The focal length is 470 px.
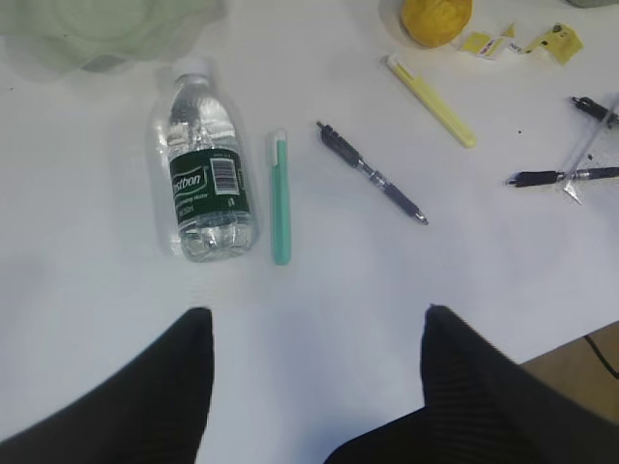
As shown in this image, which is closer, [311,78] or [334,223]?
[334,223]

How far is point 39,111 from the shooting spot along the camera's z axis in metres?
0.428

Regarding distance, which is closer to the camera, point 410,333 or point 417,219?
point 410,333

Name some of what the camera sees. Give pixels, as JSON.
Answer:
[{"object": "clear water bottle", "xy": [203, 170]}]

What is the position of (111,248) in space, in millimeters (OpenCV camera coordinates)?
(-169, 28, 409)

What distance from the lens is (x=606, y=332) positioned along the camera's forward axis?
1.578ft

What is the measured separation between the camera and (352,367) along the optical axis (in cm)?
42.0

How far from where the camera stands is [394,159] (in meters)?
0.481

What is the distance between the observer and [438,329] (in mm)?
105

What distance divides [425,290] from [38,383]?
335 mm

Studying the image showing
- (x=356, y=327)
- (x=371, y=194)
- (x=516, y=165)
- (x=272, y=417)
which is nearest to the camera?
(x=272, y=417)

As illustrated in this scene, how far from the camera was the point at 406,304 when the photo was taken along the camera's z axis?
0.444 metres

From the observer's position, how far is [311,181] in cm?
45.9

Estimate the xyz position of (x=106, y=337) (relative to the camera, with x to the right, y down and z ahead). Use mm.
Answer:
(-165, 99, 390)

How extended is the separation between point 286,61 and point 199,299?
0.253 meters

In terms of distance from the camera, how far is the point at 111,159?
42.9cm

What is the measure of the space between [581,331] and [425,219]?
19.0 centimetres

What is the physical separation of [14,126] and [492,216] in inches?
17.98
